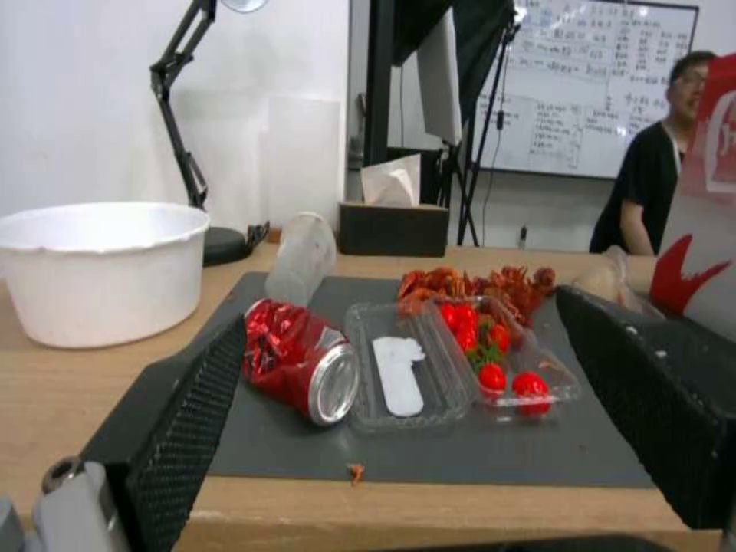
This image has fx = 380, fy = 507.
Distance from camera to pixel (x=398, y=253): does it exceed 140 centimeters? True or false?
False
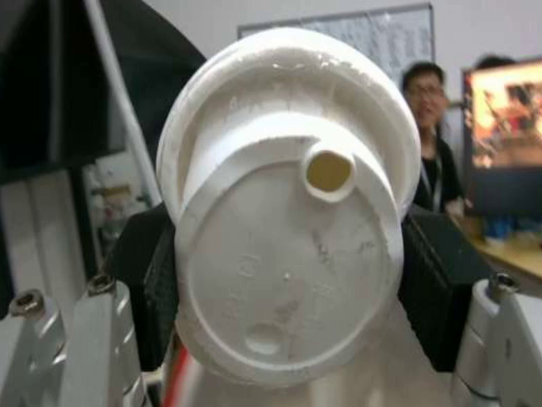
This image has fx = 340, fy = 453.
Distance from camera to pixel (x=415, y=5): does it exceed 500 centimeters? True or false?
False
